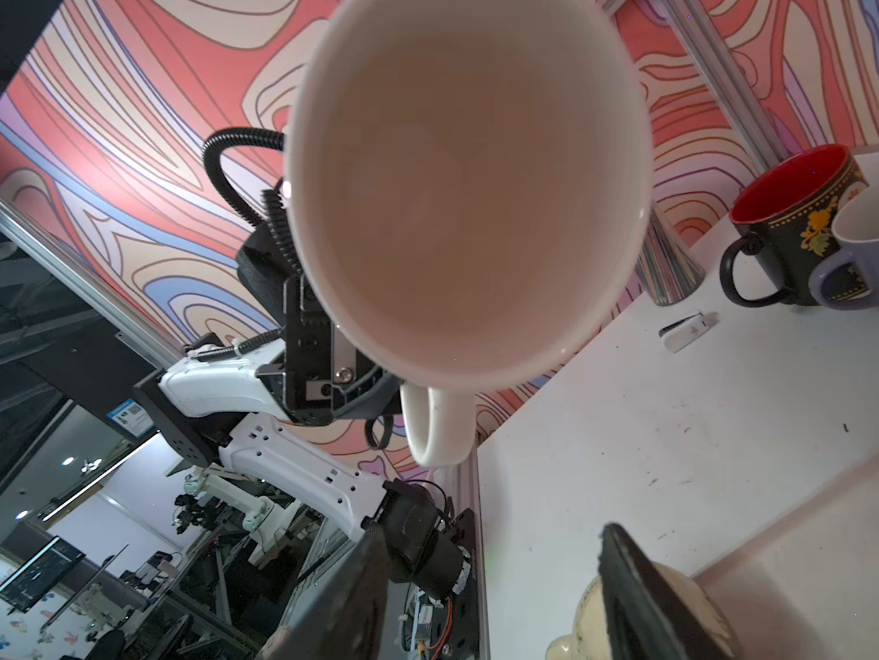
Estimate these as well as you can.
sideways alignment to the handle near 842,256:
Right 300 mm.
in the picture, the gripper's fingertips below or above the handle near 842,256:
Below.
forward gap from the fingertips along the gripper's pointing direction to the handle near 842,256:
247 mm.
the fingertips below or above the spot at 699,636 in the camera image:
Above.
